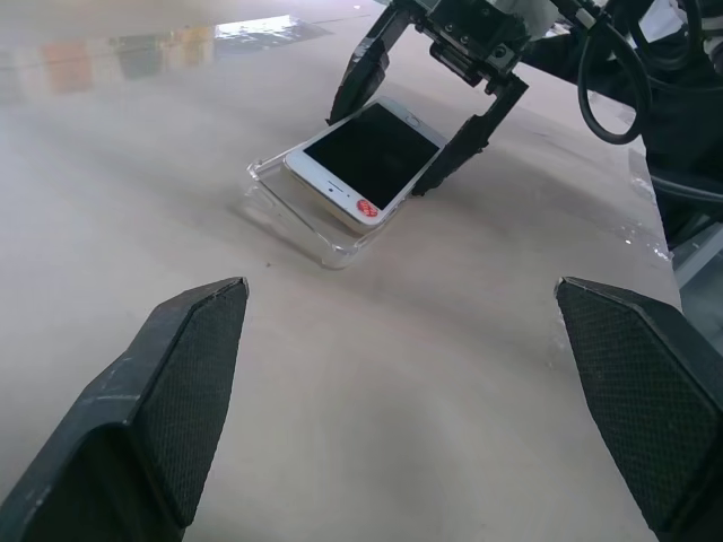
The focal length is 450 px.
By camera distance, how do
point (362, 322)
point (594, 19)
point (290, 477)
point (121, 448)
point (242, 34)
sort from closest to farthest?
point (121, 448) → point (290, 477) → point (362, 322) → point (594, 19) → point (242, 34)

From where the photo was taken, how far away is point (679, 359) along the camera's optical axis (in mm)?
63

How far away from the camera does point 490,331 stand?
0.178 metres

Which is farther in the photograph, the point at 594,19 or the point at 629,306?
the point at 594,19

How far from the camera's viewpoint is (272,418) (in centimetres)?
12.3

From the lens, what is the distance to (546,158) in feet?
1.161

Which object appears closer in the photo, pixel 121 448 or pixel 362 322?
pixel 121 448

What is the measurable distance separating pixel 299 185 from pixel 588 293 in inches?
5.88

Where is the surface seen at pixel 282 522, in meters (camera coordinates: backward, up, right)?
(-0.103, -0.058, -0.018)

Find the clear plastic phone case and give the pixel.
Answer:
(284,202)

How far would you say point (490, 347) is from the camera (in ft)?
0.561

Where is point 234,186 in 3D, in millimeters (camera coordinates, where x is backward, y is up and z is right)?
(-203, 39, -58)

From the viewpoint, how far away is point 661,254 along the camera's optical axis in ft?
0.920

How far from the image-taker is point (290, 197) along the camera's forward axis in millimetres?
208

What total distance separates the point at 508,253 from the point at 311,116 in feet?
0.499

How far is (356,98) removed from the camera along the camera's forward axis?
25.4cm

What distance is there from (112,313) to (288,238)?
2.96 inches

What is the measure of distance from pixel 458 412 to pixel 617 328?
0.076 metres
